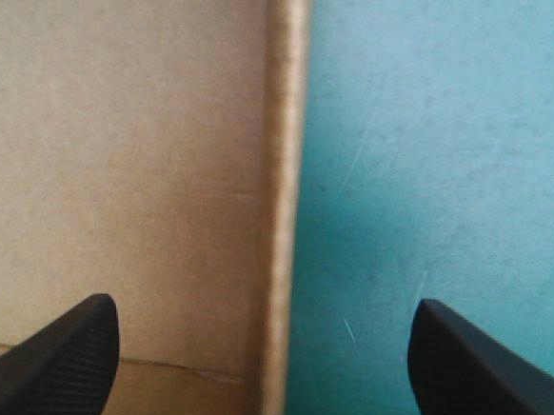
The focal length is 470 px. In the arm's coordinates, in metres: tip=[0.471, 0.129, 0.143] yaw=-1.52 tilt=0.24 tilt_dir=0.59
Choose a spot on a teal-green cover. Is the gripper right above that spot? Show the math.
Teal-green cover: pixel (433, 178)
Spot straight below the gripper: (281, 271)
Error right in the picture ≈ 0.052 m
Error up in the picture ≈ 0.036 m
Picture right, in the arm's axes = (cos(yaw), sin(yaw)) = (cos(-1.52), sin(-1.52)) = (0.051, -0.999)
Picture up, in the arm's axes = (-sin(yaw), cos(yaw)) = (0.999, 0.051)
Move = error right × picture right + error up × picture up = 0.052 × (0.051, -0.999) + 0.036 × (0.999, 0.051) = (0.039, -0.050) m
Goal = tip + move = (0.471, 0.129) + (0.039, -0.050) = (0.510, 0.079) m
Distance to move = √(0.039² + (-0.050)²) = 0.063 m
Lined up (within 0.02 m)? 0.063 ≥ 0.02, so no
